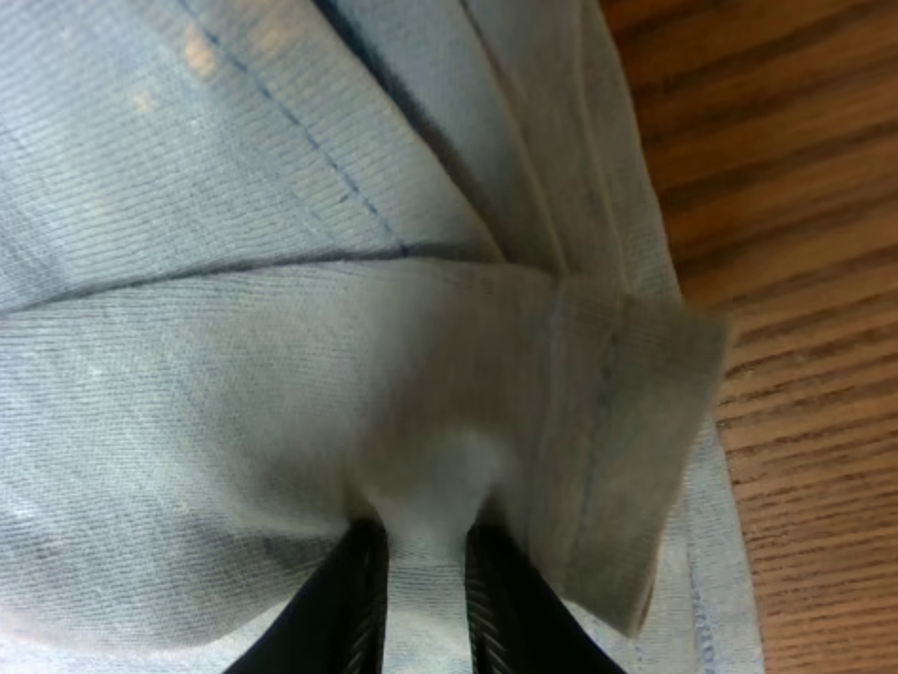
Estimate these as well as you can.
You point straight at the cloth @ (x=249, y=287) after moving 2.1cm left and 4.4cm up.
In camera coordinates, the cloth has a depth of 7.6cm.
